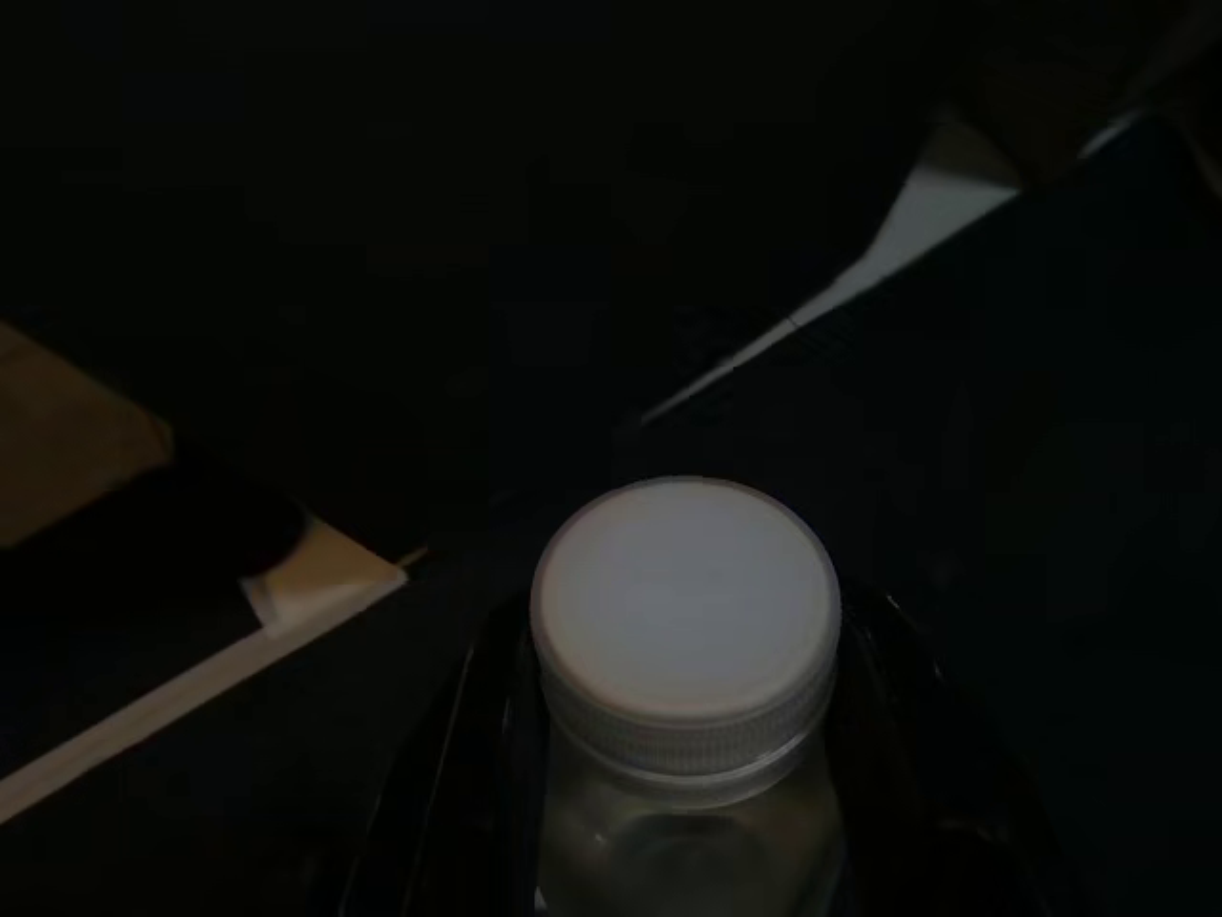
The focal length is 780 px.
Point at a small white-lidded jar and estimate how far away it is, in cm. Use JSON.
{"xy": [684, 600], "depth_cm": 8.5}
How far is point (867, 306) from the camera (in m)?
0.685
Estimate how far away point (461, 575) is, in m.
0.625
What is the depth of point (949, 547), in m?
0.616
